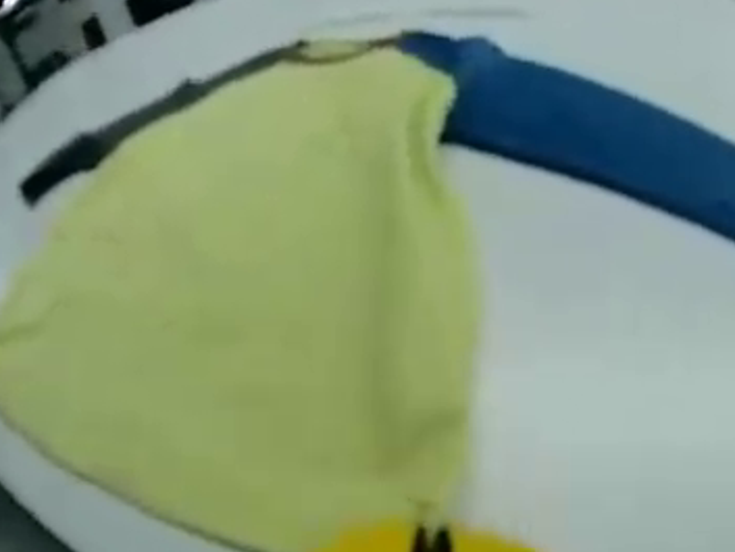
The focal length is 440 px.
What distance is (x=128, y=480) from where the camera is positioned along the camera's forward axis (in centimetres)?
15.2

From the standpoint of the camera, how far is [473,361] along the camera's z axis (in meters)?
0.15

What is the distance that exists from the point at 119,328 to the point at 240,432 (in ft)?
0.38

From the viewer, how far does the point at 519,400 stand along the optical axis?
142 mm

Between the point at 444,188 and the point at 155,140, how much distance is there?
0.29 metres

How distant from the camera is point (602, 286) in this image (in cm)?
16.4

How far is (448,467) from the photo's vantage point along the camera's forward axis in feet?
0.40

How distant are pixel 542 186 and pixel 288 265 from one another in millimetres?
135

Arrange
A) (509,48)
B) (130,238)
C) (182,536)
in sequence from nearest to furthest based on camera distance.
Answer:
1. (182,536)
2. (130,238)
3. (509,48)

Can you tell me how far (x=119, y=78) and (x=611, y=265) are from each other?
85.5cm

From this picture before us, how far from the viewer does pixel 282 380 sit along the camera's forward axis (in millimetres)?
158

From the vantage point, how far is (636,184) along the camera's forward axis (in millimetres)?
198

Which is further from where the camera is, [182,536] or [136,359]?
[136,359]

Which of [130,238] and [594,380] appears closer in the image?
[594,380]

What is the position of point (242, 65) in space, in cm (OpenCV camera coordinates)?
(-14.6, -23.9, 44.1)

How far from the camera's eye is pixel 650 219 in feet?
0.60

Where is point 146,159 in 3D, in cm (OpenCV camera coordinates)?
(-19.3, -10.4, 33.5)

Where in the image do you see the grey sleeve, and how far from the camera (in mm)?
[121,136], 395 mm
